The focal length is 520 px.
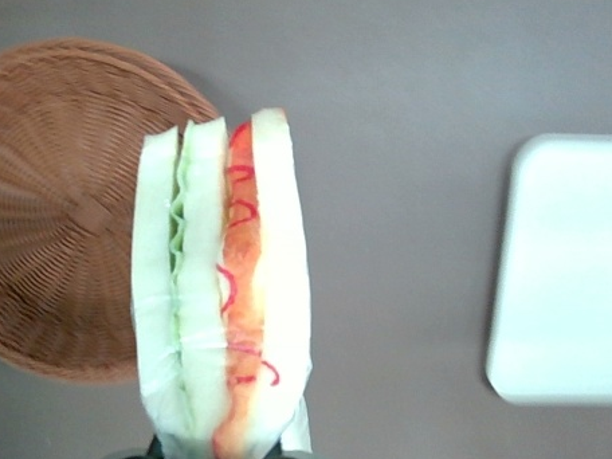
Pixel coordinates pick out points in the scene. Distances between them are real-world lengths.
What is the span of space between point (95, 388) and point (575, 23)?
0.569 m

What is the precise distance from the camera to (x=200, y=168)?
15.4 centimetres

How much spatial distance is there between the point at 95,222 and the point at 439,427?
410 millimetres

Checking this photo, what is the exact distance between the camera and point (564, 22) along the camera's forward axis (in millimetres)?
493

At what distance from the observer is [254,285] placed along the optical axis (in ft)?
0.436

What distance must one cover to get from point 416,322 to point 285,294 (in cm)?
42.1

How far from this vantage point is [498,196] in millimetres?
516

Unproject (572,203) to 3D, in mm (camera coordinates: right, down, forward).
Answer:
(256, -24, 524)

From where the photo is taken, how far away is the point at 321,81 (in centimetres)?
47.7

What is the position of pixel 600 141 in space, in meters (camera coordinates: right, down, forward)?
(0.276, -0.082, 0.517)

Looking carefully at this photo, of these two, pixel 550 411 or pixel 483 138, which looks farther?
pixel 550 411

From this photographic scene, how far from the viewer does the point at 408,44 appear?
481mm

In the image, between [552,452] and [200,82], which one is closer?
[200,82]

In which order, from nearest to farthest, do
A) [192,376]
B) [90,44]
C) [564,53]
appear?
[192,376] < [90,44] < [564,53]

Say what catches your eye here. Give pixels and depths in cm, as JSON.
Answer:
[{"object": "sandwich", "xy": [220, 305], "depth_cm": 13.0}, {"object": "cream tray", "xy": [603, 271], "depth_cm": 54.2}, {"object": "basket", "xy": [32, 197], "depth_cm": 45.8}]

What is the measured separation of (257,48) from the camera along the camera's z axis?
466mm

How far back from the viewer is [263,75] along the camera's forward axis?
1.542 ft

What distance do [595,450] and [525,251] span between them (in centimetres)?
24.9
